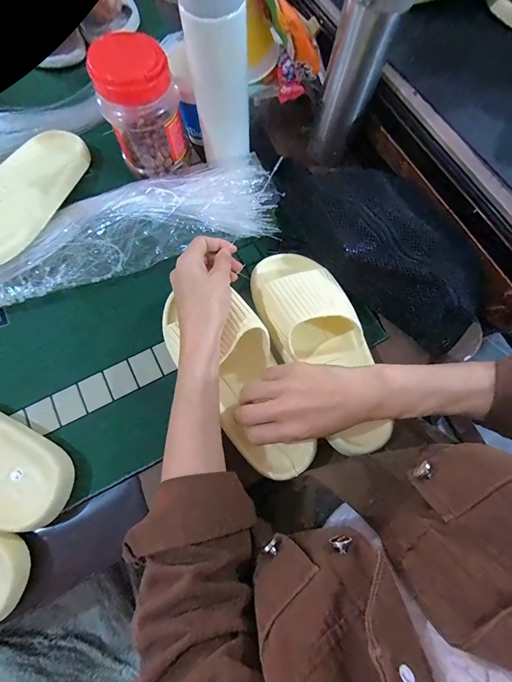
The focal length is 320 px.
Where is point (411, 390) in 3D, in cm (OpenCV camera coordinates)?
(14.0, 4.4, 28.4)

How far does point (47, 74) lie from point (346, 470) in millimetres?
739

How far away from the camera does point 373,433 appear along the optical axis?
1.106ft

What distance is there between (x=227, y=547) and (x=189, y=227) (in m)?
0.358

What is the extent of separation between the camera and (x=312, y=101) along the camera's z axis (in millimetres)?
450

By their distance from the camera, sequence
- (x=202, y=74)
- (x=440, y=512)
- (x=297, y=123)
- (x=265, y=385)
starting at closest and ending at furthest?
(x=440, y=512), (x=265, y=385), (x=202, y=74), (x=297, y=123)

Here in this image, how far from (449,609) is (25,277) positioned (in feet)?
1.626

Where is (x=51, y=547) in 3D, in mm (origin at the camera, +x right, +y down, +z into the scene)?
(-207, 209, 321)

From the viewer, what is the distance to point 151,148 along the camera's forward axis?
425 mm

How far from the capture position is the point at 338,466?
321 millimetres

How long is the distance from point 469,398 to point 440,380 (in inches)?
1.09

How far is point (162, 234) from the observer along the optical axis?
415 mm

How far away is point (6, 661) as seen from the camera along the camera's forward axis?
35.5 centimetres

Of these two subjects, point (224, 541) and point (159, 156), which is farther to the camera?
point (159, 156)

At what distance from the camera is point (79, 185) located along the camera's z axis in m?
0.459

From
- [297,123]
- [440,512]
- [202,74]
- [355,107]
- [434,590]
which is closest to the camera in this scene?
[434,590]

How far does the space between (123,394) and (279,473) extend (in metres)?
0.197

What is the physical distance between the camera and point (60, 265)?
1.310ft

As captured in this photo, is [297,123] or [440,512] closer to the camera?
[440,512]

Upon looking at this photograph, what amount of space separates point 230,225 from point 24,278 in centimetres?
26.2

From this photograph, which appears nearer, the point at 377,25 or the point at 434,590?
the point at 434,590

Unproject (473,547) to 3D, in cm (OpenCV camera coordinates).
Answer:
(12.9, 12.3, 18.8)

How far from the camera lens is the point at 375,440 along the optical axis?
0.335m
